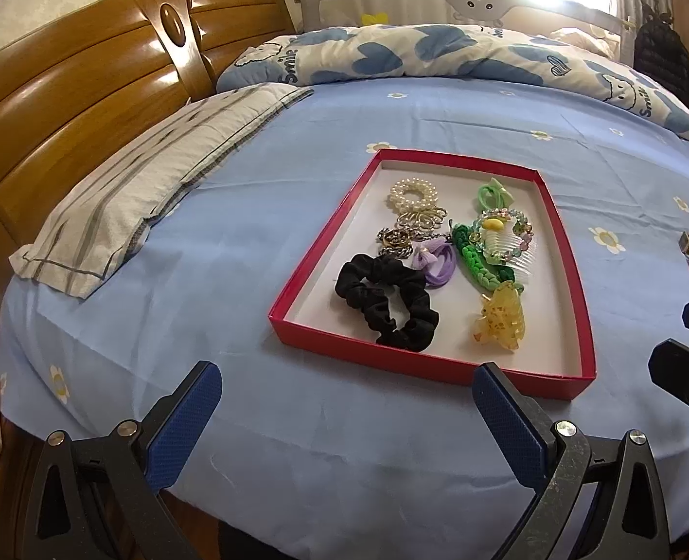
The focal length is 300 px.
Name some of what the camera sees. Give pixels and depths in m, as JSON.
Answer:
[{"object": "red tray", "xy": [429, 366], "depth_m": 0.162}]

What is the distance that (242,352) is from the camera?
20.5 cm

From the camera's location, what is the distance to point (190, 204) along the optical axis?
0.384 meters

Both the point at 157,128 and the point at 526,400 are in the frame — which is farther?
the point at 157,128

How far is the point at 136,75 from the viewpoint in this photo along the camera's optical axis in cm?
56.3

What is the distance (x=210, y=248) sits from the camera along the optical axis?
11.86 inches

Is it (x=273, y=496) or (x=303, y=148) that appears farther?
(x=303, y=148)

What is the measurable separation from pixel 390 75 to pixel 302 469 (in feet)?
3.156

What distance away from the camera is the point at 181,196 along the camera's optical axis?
40.6cm

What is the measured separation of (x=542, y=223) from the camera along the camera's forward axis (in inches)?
10.50

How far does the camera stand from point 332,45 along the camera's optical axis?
2.399 feet

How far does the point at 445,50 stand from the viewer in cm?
67.6

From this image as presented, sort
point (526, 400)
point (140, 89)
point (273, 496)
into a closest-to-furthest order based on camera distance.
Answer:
point (526, 400) < point (273, 496) < point (140, 89)

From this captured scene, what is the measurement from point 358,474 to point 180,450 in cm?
10.6

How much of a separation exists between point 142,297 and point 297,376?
197 millimetres

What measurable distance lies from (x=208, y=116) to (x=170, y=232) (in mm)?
349

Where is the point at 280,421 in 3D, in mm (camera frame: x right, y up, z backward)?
(-40, -87, -169)

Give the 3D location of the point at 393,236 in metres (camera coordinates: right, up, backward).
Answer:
(0.044, 0.039, -0.267)
